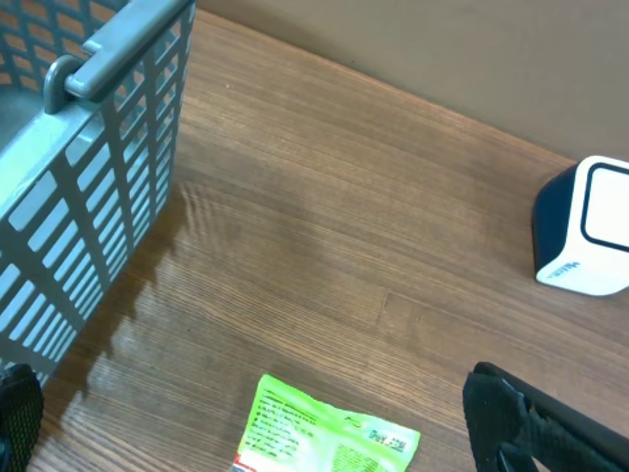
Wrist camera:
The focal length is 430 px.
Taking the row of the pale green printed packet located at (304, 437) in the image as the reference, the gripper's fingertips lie above it.
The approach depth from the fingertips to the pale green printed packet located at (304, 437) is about 17 centimeters.
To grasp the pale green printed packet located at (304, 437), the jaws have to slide right.
